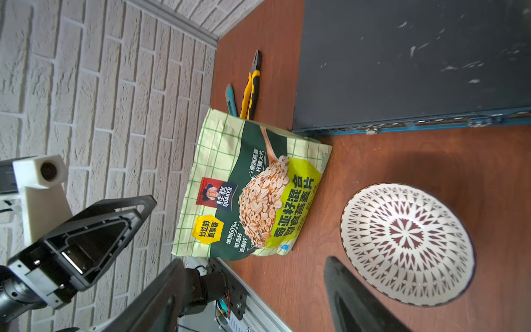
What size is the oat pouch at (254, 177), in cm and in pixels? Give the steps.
Real size ≈ 20.6 cm
Edge pixels: (230, 259), (270, 126)
Size in the image = √((270 - 230)² + (259 - 126)²) = 139 px
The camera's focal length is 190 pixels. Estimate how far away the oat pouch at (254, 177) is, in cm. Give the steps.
Distance from the camera = focal length · real size / size in the image = 190 · 20.6 / 139 = 28.2 cm
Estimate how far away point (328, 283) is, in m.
0.097
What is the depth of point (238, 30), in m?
0.620
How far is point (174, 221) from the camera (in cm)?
74.3
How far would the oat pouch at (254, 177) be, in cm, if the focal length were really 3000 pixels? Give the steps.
Distance from the camera = focal length · real size / size in the image = 3000 · 20.6 / 139 = 444.6 cm
